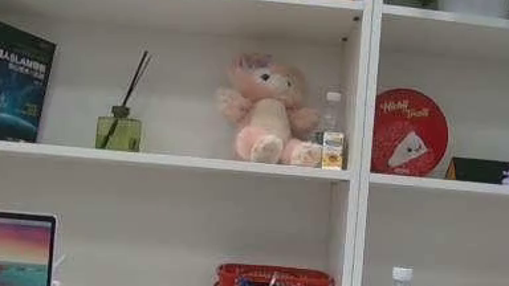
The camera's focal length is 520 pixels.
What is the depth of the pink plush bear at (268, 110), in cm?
115.1
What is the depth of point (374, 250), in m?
1.238
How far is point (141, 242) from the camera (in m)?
1.206
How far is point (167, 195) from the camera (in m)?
1.211
